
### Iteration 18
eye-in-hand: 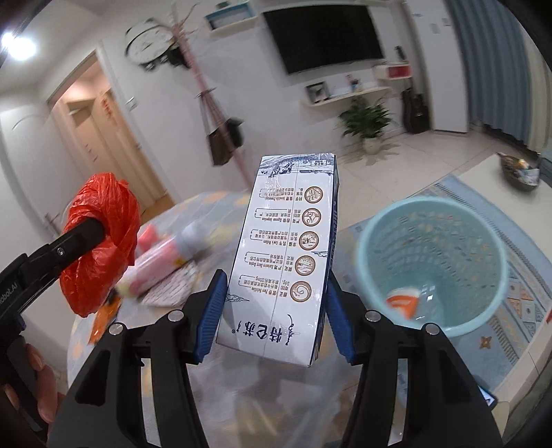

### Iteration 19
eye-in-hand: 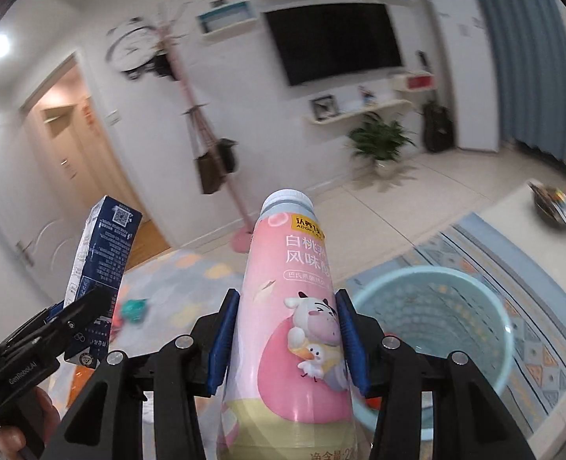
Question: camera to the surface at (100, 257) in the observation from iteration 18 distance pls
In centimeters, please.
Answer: That's 9.4 cm.

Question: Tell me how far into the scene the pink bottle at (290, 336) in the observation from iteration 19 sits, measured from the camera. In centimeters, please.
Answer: It's about 8.1 cm away.

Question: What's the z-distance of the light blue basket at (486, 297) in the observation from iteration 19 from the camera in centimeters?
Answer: Depth: 25.2 cm.

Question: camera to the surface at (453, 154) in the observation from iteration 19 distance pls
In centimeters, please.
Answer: 185.5 cm from the camera.

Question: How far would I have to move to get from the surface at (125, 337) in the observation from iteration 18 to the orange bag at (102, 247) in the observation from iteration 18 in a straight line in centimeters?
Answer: Somewhere around 7.1 cm.

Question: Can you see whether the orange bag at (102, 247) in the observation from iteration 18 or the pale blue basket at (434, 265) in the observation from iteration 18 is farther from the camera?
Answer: The pale blue basket sits farther back.

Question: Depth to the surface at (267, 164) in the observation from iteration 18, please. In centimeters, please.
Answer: I'd estimate 14.1 cm.

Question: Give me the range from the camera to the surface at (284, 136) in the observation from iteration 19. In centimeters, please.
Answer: 170.1 cm from the camera.

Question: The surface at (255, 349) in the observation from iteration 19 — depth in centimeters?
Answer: Its depth is about 8.0 cm.

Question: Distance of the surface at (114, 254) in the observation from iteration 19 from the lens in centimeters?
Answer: The depth is 14.3 cm.

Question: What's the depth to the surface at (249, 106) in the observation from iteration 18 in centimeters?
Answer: The surface at (249, 106) in the observation from iteration 18 sits about 152.1 cm away.

